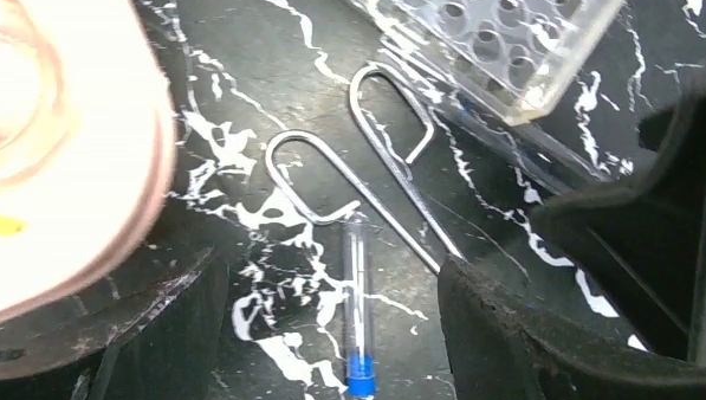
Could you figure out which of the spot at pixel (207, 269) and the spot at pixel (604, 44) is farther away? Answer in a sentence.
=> The spot at pixel (604, 44) is the more distant one.
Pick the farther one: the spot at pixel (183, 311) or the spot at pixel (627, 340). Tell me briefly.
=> The spot at pixel (627, 340), I'd say.
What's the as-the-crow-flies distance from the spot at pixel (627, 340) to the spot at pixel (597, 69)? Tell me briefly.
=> ~13.8 centimeters
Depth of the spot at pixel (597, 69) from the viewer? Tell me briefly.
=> Approximately 26.0 centimeters.
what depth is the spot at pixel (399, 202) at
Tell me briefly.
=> Close to 24.5 centimeters.
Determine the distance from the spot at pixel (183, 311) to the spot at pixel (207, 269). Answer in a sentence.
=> My estimate is 2.1 centimeters.
